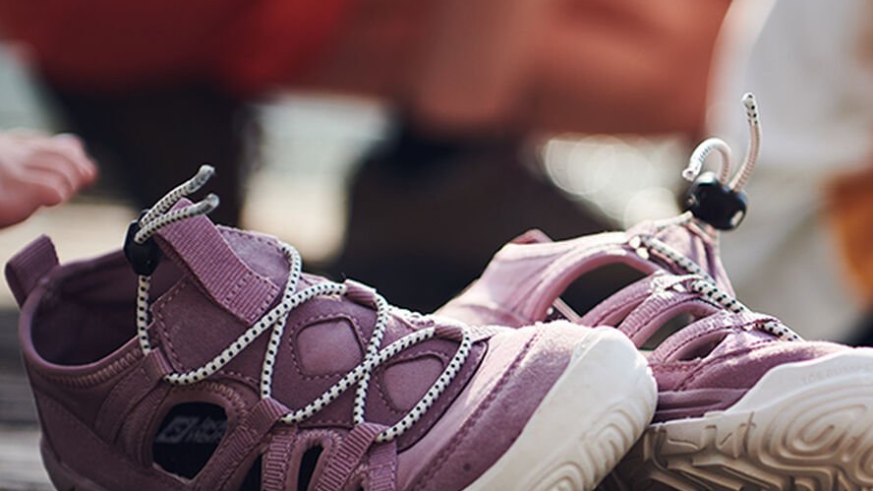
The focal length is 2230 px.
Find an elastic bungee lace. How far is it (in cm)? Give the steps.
Position in the image: (278, 323)
Endpoints: (134, 237), (435, 399)
Size in the image = √((435 − 134)² + (399 − 237)²) = 342 px
Physical size ≈ 10.1 cm
Distance from the camera = focal length × physical size ÷ size in the image = 2230 × 10.1 ÷ 342 = 65.9 cm
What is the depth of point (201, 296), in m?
0.66
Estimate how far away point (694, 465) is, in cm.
64.4
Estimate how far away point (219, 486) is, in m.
0.67
